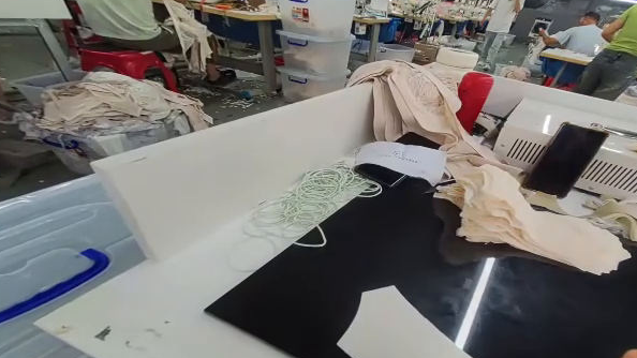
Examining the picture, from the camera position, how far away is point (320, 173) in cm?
50.7

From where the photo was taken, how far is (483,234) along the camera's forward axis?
1.231 feet

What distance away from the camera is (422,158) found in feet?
1.681

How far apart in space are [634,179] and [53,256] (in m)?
0.888

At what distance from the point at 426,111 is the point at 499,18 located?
5127 mm

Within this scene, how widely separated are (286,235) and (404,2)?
4.807m

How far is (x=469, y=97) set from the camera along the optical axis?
2.110 feet

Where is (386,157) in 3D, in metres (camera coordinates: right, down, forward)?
(0.110, -0.043, 0.521)

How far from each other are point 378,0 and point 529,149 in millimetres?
3454

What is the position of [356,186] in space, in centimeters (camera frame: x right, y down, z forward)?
(5.8, 1.6, 49.0)

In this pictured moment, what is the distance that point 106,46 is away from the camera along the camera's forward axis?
2.565 meters

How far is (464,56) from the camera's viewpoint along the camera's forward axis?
2.398 ft

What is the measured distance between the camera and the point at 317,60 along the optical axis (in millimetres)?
2478

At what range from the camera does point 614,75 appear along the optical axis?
195.7cm

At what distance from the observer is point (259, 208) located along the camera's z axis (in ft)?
1.465

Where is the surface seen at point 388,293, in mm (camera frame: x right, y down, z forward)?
(68, 148, 305)

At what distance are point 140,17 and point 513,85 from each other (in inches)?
80.84

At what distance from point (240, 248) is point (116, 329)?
0.426 ft
